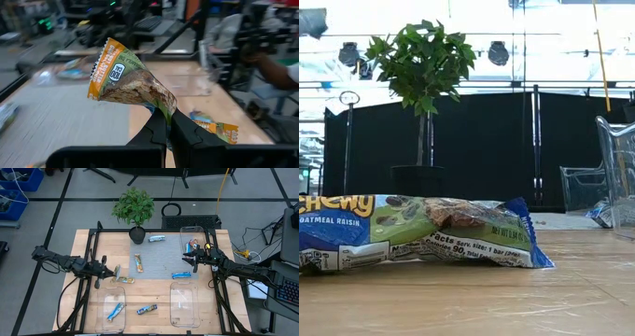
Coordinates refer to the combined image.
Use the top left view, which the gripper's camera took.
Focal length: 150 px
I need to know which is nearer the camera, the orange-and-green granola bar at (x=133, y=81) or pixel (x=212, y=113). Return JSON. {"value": "orange-and-green granola bar at (x=133, y=81)"}
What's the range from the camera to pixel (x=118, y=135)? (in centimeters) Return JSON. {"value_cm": 35.7}
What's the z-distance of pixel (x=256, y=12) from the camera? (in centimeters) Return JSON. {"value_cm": 57.5}
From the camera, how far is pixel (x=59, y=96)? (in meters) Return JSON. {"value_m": 0.477}
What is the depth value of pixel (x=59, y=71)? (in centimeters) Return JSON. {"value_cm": 55.6}
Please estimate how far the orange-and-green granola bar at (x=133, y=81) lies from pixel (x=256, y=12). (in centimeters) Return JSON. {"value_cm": 69.6}
